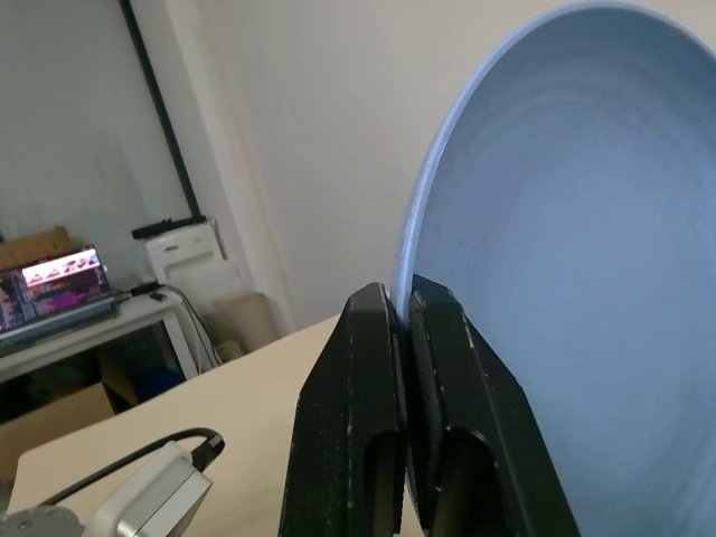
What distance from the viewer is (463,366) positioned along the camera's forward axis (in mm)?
67

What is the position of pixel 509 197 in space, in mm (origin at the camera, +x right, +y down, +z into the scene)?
(46, -21, 128)

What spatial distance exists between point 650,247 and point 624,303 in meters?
0.024

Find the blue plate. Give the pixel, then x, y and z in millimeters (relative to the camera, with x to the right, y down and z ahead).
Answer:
[558,224], at (64, -14, 138)

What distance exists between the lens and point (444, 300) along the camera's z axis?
78 millimetres

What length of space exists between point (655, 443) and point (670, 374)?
25 mm

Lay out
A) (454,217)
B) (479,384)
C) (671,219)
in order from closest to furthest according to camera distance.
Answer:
(479,384) < (454,217) < (671,219)

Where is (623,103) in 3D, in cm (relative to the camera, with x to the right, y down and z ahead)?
(9.0, -5.5, 14.5)

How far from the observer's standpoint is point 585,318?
0.142 metres

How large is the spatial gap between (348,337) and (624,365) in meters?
0.124

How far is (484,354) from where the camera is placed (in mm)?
69

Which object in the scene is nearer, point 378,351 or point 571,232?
point 378,351

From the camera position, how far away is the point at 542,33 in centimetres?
11.1

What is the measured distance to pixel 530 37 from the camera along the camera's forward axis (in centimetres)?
11.0

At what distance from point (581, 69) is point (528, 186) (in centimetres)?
3.8

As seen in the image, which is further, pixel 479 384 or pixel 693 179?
pixel 693 179

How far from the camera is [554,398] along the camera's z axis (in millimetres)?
134

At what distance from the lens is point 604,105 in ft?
0.464
